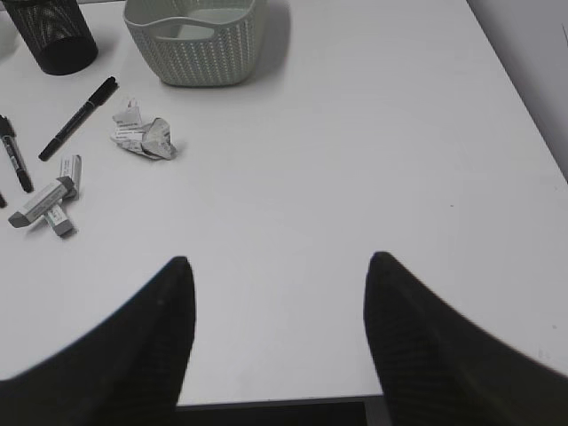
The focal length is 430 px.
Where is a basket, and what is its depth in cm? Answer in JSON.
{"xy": [193, 42], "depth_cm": 47.2}
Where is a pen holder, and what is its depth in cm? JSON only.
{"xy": [51, 27], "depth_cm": 52.7}
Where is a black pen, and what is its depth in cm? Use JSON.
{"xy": [109, 86], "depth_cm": 54.2}
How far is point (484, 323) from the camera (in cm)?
34.1
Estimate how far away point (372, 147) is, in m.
0.46
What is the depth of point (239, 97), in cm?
52.3
